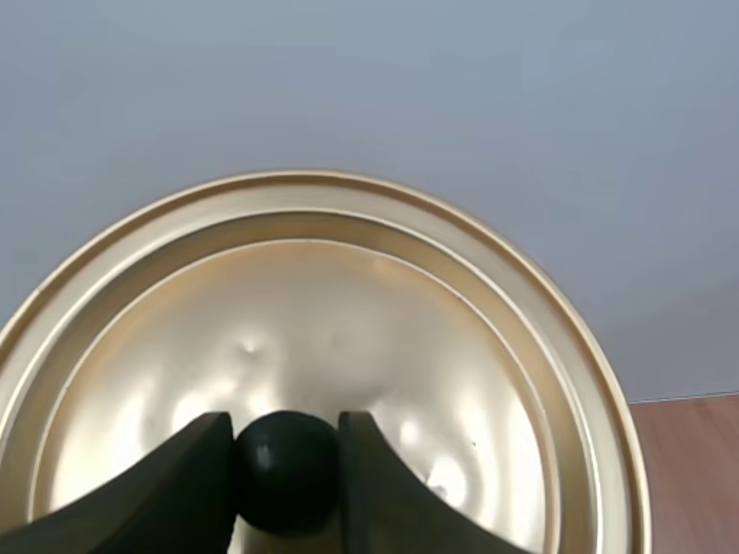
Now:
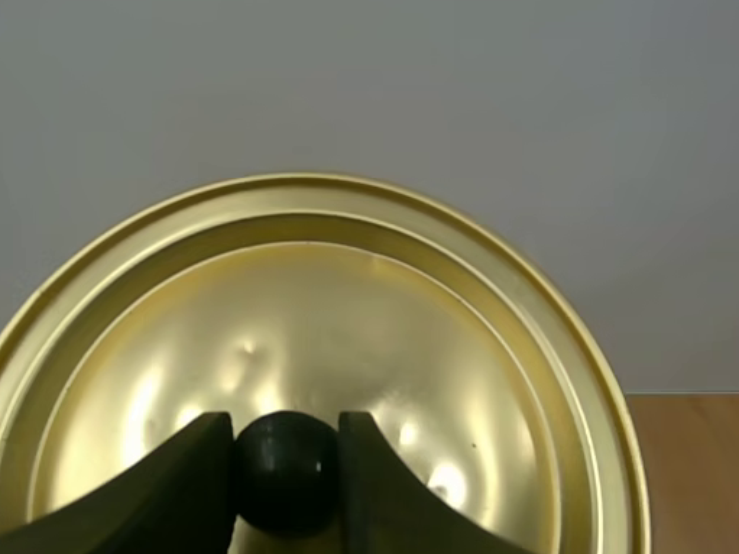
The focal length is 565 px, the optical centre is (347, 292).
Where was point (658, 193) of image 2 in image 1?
[647, 253]
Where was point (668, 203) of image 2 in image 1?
[657, 260]
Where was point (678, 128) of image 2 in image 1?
[662, 204]
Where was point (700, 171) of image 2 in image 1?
[686, 233]
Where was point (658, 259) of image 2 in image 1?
[652, 302]
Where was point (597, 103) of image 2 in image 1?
[582, 195]
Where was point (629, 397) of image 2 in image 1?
[633, 406]
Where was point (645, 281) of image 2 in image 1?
[640, 319]
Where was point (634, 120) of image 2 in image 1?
[618, 203]
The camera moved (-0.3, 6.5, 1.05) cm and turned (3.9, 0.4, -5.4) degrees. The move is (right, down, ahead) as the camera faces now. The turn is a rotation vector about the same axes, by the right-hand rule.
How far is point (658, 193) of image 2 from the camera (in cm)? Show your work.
Same point in image 1: (647, 253)
Lens distortion: small
With the camera's turn undone = (647, 253) rotated by (-3.9, -0.4, 5.4) degrees = (642, 320)
Shift in y = 320 - 193 = 127 px
Pixels from centre = 320 - 292 = 28 px
Depth = (focal length · move down - pixels from centre · move ahead) / shift = (565 · 6.5 - 28 · 1.05) / 127 = (3672.5 - 29.4) / 127 = 3643.1 / 127 = 28.7 cm
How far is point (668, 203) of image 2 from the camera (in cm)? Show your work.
Same point in image 1: (657, 260)
Lens distortion: small
With the camera's turn undone = (657, 260) rotated by (-3.9, -0.4, 5.4) degrees = (652, 327)
Shift in y = 327 - 203 = 124 px
Pixels from centre = 327 - 292 = 35 px
Depth = (focal length · move down - pixels from centre · move ahead) / shift = (565 · 6.5 - 35 · 1.05) / 124 = (3672.5 - 36.75) / 124 = 3635.75 / 124 = 29.3 cm
